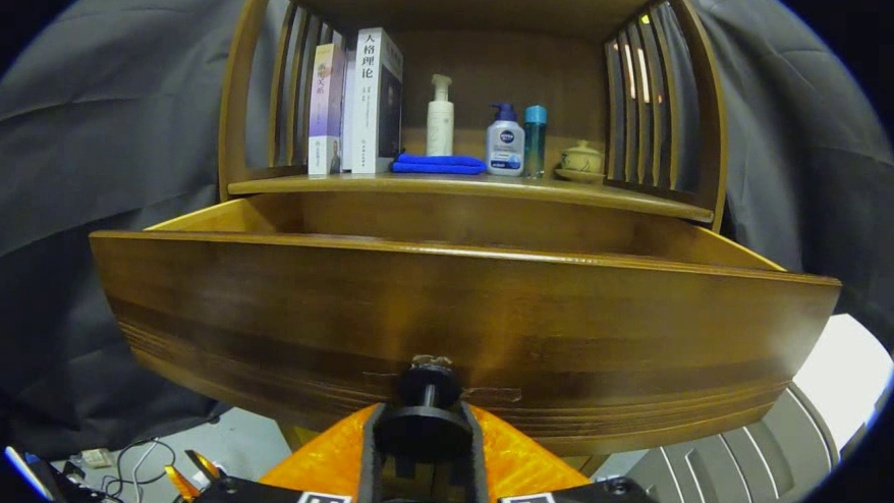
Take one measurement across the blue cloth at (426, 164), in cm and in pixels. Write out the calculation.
Physical span: about 13.2 cm
Edge pixels: (391, 164), (485, 165)
Apparent span = sqrt((485 - 391)^2 + (165 - 164)^2) = 94 px
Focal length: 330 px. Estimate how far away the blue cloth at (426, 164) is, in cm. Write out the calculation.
Distance = focal length * physical span / apparent span = 330 * 13.2 / 94 = 46.3 cm
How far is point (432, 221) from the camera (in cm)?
40.6
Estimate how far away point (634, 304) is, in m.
0.127
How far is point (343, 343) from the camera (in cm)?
14.9
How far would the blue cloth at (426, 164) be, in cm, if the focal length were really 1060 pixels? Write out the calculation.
Distance = focal length * physical span / apparent span = 1060 * 13.2 / 94 = 148.9 cm
